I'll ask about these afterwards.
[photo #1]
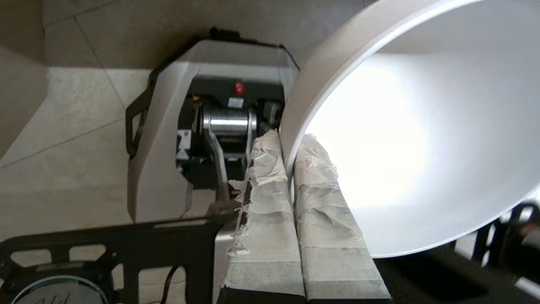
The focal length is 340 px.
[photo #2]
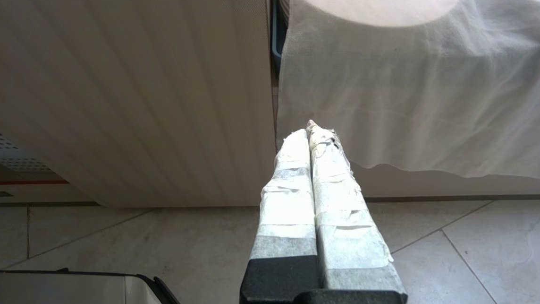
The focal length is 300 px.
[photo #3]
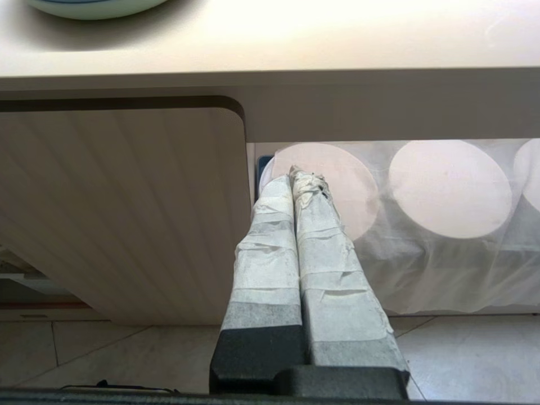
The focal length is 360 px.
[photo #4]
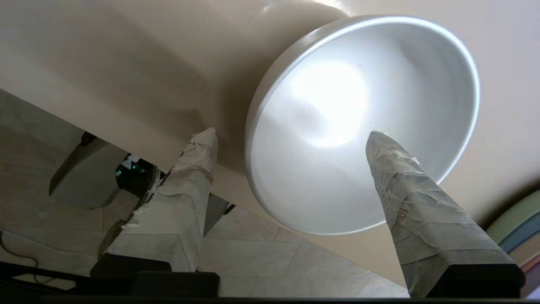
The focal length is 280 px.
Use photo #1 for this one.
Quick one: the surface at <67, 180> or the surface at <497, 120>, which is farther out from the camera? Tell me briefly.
The surface at <67, 180> is the farther one.
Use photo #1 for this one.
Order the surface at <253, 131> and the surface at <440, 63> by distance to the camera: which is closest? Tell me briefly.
It looks like the surface at <440, 63> is nearer.
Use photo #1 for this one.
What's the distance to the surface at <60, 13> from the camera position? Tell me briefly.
The depth is 92.2 centimeters.
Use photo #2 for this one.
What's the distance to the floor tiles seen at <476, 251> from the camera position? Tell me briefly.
It's roughly 64.8 centimeters from the lens.
